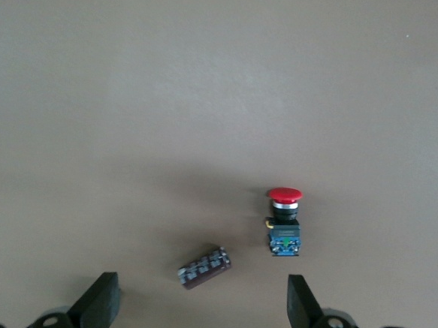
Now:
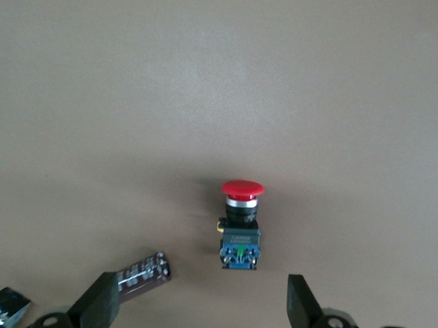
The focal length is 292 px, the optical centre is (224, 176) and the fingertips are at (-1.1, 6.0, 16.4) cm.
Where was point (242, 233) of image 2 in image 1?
[287, 228]
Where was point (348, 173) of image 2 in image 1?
[366, 178]
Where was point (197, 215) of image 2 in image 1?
[248, 216]
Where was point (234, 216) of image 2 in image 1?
[280, 216]
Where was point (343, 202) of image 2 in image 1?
[363, 202]
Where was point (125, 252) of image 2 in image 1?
[193, 247]
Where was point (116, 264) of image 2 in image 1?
[186, 257]
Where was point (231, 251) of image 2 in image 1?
[278, 242]
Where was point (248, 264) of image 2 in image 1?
[292, 252]
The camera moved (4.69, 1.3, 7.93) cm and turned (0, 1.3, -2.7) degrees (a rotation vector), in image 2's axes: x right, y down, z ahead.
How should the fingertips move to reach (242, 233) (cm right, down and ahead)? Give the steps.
Same point in image 1: (287, 228)
Lens distortion: small
Without the rotation = (287, 228) rotated by (0, -1.3, 2.7) degrees = (278, 231)
Shift in x = 278 - 242 = 36 px
Pixels from centre = 278 - 224 = 54 px
Depth = (focal length · move right - pixels from centre · move ahead) / shift = (292 · 4.69 - 54 · 7.93) / 36 = (1369.48 - 428.22) / 36 = 941.26 / 36 = 26.1 cm
Right of the camera = (x - centre x) · depth / focal length = (242 - 224) · 26.1 / 292 = 1.6 cm
Down from the camera = (y - centre y) · depth / focal length = (233 - 176) · 26.1 / 292 = 5.1 cm
From the fingertips = (right, down, depth) - fingertips = (1.6, 5.1, 26.1) - (-1.1, 6.0, 16.4) = (2.7, -0.9, 9.7) cm
Would the fingertips close on that exact spot? no
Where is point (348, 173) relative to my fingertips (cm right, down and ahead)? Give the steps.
Same point in image 1: (366, 178)
Lens distortion: small
Without the rotation = (366, 178) rotated by (0, -1.3, 2.7) degrees = (358, 184)
Shift in y = 184 - 173 = 11 px
Pixels from centre = 184 - 176 = 8 px
Depth = (focal length · move down - pixels from centre · move ahead) / shift = (292 · 1.3 - 8 · 7.93) / 11 = (379.6 - 63.44) / 11 = 316.16 / 11 = 28.7 cm
Right of the camera = (x - centre x) · depth / focal length = (348 - 224) · 28.7 / 292 = 12.2 cm
Down from the camera = (y - centre y) · depth / focal length = (173 - 176) · 28.7 / 292 = -0.3 cm
From the fingertips = (right, down, depth) - fingertips = (12.2, -0.3, 28.7) - (-1.1, 6.0, 16.4) = (13.3, -6.3, 12.3) cm
Would the fingertips close on that exact spot? no
